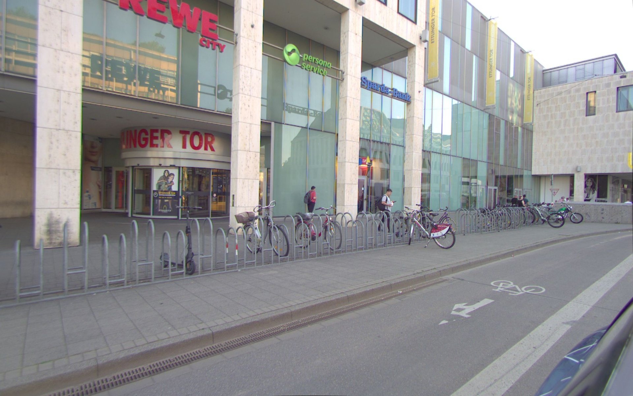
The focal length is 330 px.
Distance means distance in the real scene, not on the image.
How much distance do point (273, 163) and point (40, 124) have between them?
9.16 meters

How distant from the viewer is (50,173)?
7.75 metres

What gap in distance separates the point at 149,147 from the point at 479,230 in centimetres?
1463

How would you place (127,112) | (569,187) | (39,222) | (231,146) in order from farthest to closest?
(569,187) → (127,112) → (231,146) → (39,222)

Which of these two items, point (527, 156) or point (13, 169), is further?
point (527, 156)

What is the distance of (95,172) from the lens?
18.7 meters

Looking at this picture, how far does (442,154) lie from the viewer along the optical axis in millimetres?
25474

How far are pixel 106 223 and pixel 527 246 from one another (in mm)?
14247

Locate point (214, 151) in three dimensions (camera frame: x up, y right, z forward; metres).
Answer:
(1.99, -4.71, 15.85)

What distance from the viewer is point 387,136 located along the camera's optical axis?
21.1m

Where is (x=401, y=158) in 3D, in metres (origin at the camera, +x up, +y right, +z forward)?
(2.31, 5.98, 22.05)

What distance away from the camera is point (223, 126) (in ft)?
48.8

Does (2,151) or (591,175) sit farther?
(591,175)

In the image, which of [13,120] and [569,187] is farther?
[569,187]

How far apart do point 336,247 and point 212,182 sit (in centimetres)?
992

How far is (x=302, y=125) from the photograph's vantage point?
1673 cm

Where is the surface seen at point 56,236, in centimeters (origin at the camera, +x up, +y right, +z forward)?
(-97, -614, 785)

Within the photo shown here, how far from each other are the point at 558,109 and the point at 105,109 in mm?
44105

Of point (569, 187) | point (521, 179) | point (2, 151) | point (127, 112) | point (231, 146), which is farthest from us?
point (569, 187)

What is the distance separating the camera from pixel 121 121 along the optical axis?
14.3 meters

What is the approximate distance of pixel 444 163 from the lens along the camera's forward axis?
84.8 ft

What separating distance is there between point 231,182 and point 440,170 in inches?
755

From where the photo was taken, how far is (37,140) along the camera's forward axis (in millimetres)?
7497
